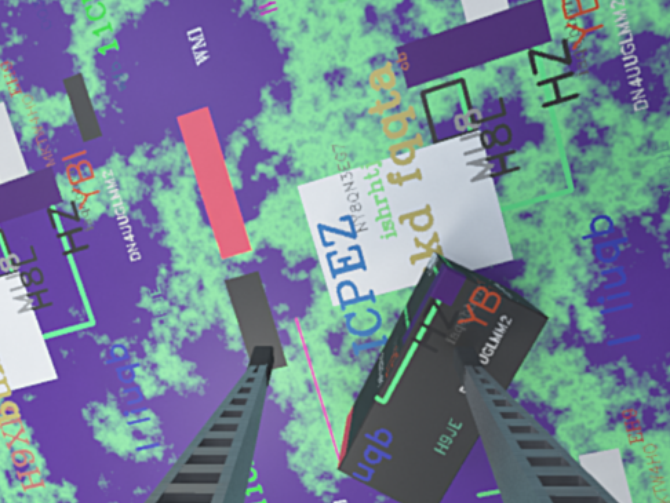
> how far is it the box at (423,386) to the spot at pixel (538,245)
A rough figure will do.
The spot at pixel (538,245) lies at a distance from the box at (423,386) of about 9 centimeters.
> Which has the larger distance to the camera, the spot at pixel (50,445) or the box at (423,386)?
In this photo, of the spot at pixel (50,445) and the box at (423,386), the more distant one is the spot at pixel (50,445).
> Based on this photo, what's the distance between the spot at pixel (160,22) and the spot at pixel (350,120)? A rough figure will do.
The spot at pixel (160,22) and the spot at pixel (350,120) are 11 centimeters apart.
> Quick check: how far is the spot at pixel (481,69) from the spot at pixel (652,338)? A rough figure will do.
The spot at pixel (481,69) and the spot at pixel (652,338) sit about 16 centimeters from each other.
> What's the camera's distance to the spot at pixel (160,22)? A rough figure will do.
The spot at pixel (160,22) appears at a camera distance of 23 centimeters.
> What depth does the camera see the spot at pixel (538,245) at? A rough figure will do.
From the lens, the spot at pixel (538,245) is about 22 centimeters away.
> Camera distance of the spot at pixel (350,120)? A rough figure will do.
The picture puts the spot at pixel (350,120) at a depth of 23 centimeters.
